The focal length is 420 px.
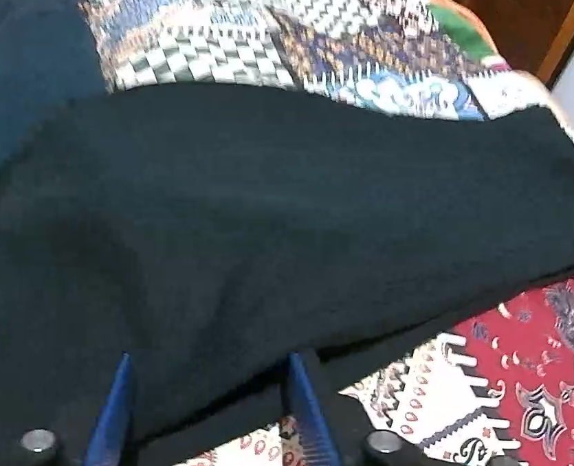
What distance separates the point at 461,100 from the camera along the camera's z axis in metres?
0.40

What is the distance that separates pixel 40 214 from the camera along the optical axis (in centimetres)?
19.5

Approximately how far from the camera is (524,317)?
0.597ft

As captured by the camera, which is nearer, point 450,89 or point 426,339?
point 426,339

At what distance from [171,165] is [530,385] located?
0.666 ft

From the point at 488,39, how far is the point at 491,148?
0.33 meters

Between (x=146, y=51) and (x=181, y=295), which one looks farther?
(x=146, y=51)

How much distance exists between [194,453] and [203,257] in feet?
0.25

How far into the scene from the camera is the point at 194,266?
16.5 cm

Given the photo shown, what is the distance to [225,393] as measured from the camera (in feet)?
0.43

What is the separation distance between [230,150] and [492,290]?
0.15 metres

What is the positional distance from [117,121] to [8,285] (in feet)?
0.41

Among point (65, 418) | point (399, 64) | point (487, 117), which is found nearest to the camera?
point (65, 418)

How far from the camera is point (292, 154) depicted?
9.17 inches

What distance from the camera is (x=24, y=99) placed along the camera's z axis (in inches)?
13.03

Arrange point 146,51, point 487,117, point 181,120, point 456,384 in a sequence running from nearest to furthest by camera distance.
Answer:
point 456,384
point 181,120
point 146,51
point 487,117

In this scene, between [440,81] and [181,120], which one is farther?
[440,81]

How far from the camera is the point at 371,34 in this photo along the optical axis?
49.6 centimetres

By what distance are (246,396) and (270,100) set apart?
201 millimetres

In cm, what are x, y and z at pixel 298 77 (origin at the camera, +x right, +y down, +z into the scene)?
(1.5, -14.7, 38.3)

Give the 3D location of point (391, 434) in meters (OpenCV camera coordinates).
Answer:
(0.024, 0.042, 0.081)

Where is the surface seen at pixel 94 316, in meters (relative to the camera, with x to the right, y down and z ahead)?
(-0.080, 0.035, 0.161)

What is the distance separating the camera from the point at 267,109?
10.45 inches
